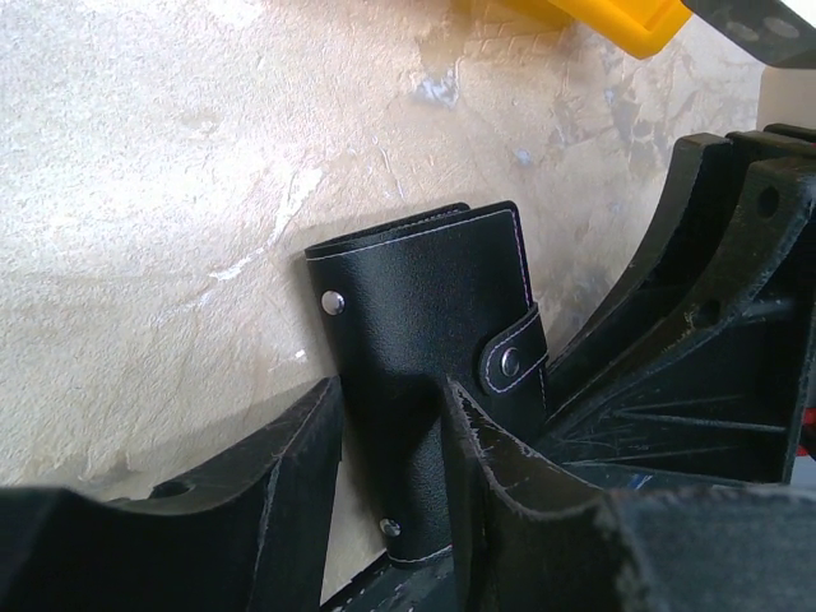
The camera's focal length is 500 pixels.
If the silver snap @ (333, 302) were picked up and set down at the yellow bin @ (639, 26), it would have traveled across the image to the right.
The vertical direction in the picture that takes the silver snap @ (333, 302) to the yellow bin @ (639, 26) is up.
